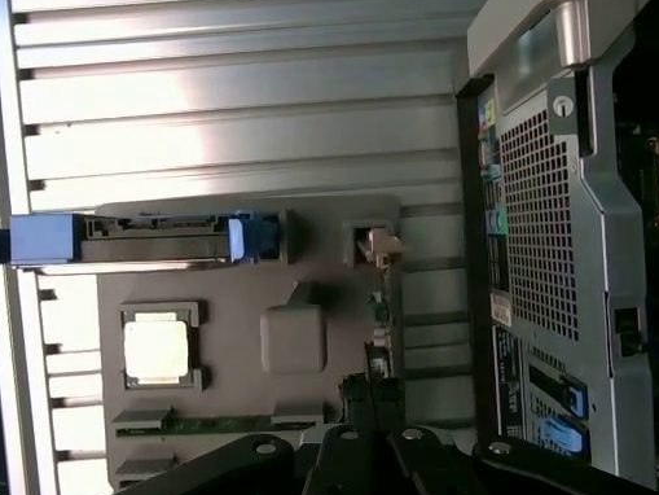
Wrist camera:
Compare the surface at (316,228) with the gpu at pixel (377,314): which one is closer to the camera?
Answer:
The gpu at pixel (377,314).
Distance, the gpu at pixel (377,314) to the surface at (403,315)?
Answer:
8 centimetres.
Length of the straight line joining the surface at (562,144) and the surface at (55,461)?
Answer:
40 centimetres.
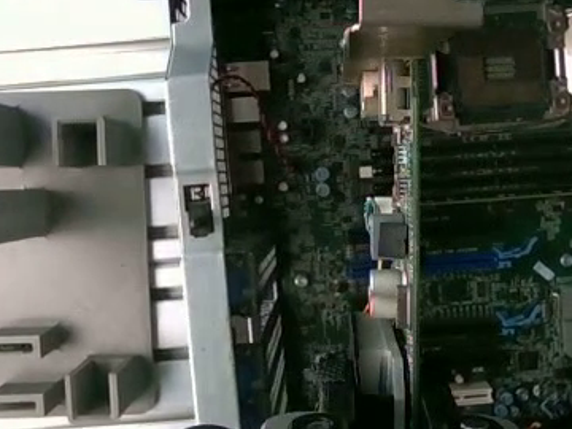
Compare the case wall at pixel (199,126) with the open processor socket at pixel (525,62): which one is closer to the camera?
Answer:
The case wall.
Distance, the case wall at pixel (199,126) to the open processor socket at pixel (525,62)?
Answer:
23 centimetres.
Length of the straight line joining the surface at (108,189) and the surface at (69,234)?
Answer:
4 centimetres.
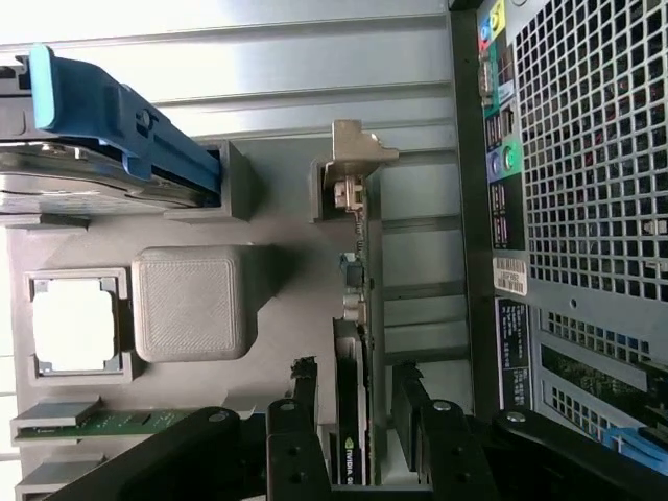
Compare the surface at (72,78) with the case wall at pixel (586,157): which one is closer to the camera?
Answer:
The surface at (72,78).
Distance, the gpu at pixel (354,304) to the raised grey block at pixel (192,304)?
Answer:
8 centimetres.
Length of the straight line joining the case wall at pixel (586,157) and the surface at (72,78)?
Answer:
16 centimetres.
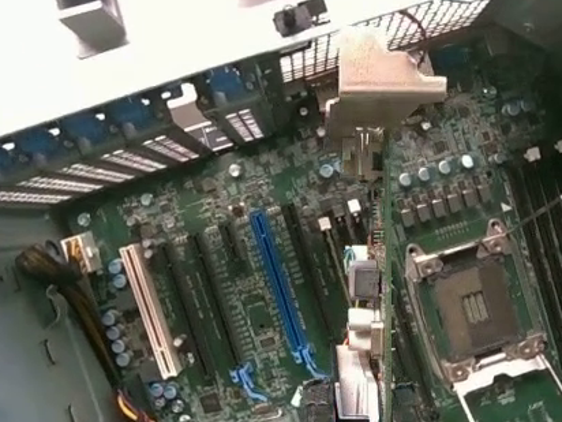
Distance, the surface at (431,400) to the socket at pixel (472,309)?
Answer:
6 centimetres.
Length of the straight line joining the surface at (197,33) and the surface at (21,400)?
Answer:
19 centimetres.
